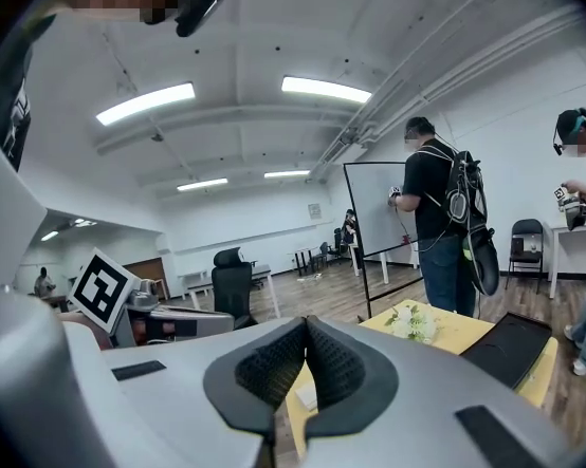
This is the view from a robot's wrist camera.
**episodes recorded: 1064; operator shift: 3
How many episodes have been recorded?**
1064 episodes

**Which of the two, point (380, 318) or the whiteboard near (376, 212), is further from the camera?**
whiteboard near (376, 212)

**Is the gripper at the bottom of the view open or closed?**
The gripper is closed, or very nearly so.

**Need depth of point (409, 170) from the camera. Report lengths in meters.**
0.91

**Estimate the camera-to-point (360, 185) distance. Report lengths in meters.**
1.47

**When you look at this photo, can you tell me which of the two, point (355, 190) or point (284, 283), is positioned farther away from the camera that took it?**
point (284, 283)

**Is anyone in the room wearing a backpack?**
Yes, one person is.

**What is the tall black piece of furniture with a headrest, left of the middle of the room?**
An office chair

